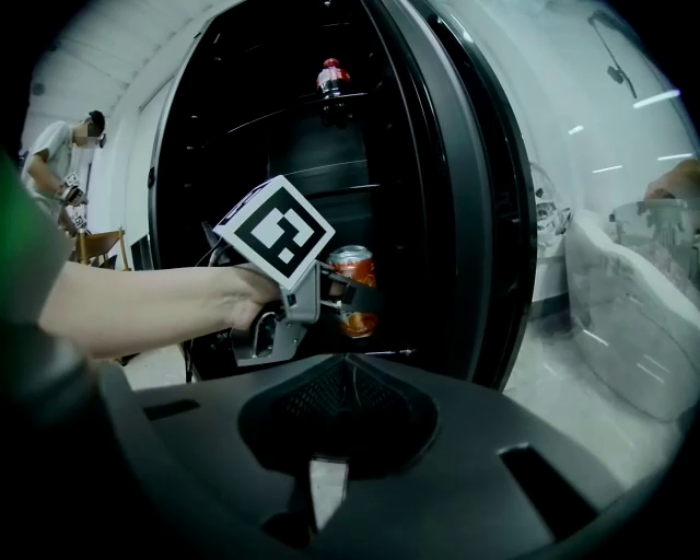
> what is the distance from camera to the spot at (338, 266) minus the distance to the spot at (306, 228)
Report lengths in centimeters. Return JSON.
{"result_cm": 7.7}
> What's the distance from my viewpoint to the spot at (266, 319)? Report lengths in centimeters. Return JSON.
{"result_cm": 14.1}
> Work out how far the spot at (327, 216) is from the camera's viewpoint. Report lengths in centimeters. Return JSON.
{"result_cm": 40.0}
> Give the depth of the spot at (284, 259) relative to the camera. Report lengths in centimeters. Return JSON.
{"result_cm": 11.5}
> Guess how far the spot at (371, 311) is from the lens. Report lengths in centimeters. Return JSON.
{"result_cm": 18.6}
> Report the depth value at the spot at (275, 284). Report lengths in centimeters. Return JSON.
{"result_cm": 13.0}
